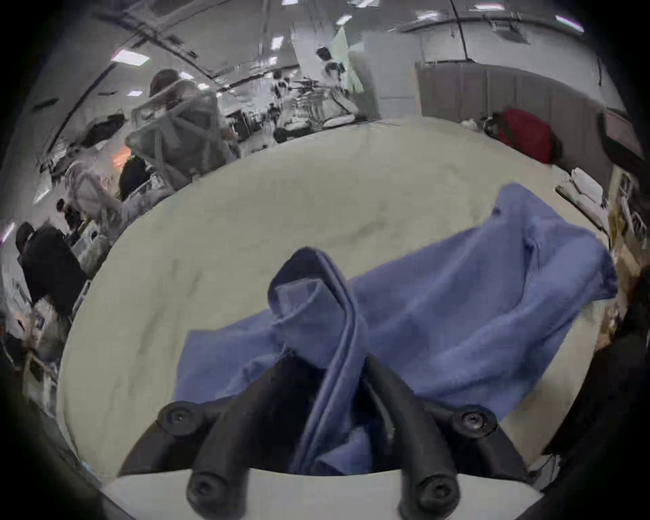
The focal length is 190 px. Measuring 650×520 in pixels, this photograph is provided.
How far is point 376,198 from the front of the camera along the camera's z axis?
258 mm

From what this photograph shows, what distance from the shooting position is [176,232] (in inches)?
14.18

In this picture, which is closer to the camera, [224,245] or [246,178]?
[224,245]

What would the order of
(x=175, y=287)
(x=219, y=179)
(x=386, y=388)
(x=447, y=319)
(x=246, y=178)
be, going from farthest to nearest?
(x=219, y=179) > (x=246, y=178) > (x=175, y=287) > (x=447, y=319) > (x=386, y=388)

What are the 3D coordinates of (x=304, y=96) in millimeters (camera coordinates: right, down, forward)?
(-364, -2796, 2492)

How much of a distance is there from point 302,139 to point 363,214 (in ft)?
2.315

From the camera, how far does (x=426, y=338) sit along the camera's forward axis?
0.130 metres

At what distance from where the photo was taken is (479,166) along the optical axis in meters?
0.292

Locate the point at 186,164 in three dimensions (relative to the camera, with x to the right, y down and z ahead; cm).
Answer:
(-74.3, -51.3, 77.2)

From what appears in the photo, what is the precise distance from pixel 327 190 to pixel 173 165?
1006 mm

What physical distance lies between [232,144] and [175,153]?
374 mm

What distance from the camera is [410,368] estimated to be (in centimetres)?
11.8

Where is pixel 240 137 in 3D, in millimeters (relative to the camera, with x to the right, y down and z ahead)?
(-2769, -4015, 5084)

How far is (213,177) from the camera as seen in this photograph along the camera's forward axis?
662 millimetres

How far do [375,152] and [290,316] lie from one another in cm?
45.2

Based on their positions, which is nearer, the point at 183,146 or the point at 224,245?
the point at 224,245

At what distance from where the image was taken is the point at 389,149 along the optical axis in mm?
417

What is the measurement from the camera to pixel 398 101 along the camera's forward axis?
220.4cm

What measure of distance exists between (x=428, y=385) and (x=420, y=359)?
0.023 metres

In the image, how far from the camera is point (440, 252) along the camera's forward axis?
7.21 inches

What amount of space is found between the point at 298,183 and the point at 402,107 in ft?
10.650

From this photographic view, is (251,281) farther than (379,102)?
No

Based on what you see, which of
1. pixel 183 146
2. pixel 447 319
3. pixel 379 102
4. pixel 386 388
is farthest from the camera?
pixel 379 102
